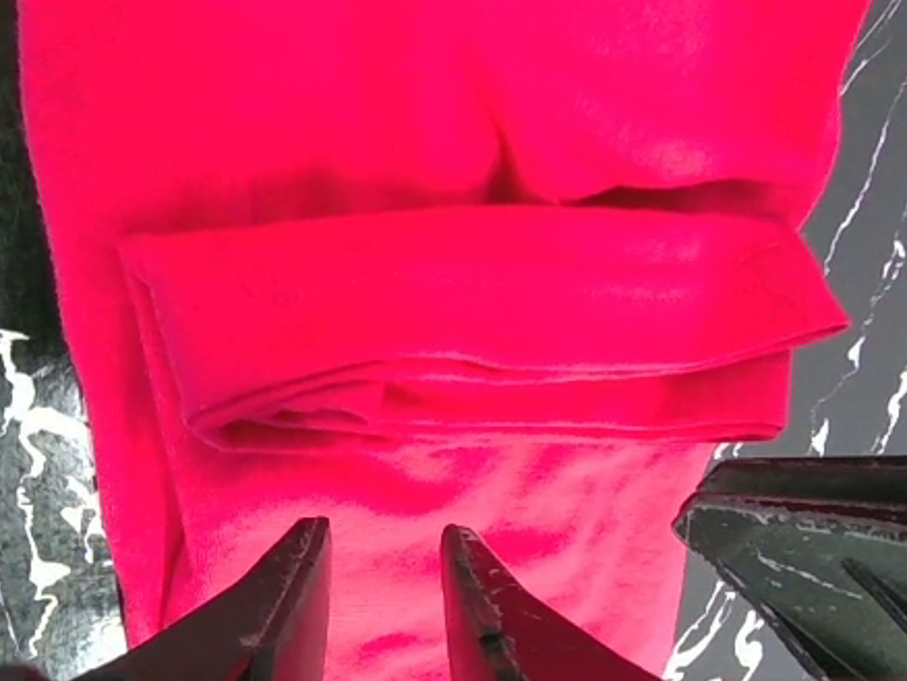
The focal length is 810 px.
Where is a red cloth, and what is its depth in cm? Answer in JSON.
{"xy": [317, 141], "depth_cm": 14.2}
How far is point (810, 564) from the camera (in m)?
0.17
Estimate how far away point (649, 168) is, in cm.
16.9
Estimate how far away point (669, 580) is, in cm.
25.5
